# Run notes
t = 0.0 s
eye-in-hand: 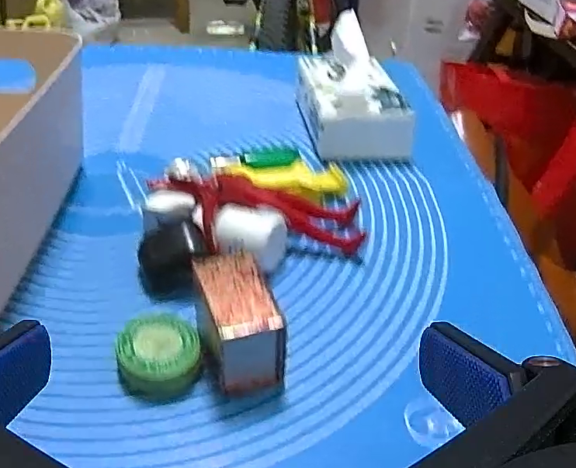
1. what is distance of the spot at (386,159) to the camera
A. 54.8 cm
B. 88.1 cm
A
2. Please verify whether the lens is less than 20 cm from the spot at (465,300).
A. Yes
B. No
B
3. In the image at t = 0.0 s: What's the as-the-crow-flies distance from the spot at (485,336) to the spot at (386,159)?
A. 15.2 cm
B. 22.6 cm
B
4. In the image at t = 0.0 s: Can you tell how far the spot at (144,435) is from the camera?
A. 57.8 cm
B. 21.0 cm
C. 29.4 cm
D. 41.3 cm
C
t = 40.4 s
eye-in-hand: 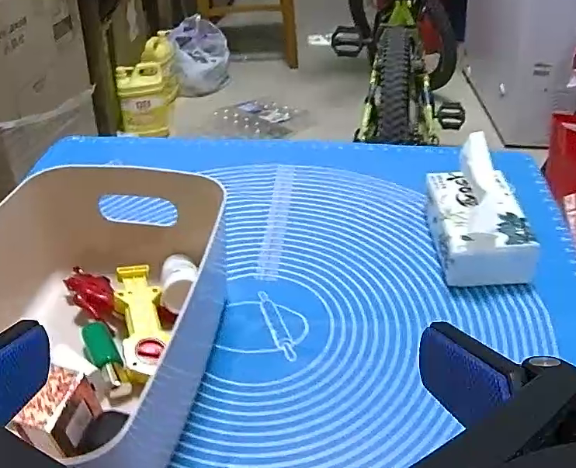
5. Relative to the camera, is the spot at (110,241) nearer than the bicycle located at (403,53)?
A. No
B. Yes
B
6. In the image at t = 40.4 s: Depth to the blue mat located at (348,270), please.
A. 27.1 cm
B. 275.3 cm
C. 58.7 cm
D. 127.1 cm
C
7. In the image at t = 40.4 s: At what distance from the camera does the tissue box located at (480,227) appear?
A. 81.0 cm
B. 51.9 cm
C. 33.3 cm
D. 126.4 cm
B
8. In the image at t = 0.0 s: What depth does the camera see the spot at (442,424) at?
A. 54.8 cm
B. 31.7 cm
B
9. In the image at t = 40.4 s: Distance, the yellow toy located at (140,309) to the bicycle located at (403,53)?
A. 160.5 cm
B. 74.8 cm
B
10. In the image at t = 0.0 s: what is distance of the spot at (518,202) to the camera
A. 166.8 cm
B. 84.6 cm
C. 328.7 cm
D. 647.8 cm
B
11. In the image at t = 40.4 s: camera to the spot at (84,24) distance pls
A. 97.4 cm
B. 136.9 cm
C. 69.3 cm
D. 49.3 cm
B
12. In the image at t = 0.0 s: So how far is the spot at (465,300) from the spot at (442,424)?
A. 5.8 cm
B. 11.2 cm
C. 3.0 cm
B
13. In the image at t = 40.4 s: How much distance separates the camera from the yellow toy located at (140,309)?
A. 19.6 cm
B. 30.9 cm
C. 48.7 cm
C
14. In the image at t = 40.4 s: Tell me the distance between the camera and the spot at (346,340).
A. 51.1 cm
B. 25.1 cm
A
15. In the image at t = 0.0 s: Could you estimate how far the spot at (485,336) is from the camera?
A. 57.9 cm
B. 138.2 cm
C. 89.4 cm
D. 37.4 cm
D
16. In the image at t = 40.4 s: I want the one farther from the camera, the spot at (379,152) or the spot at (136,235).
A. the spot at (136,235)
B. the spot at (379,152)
B
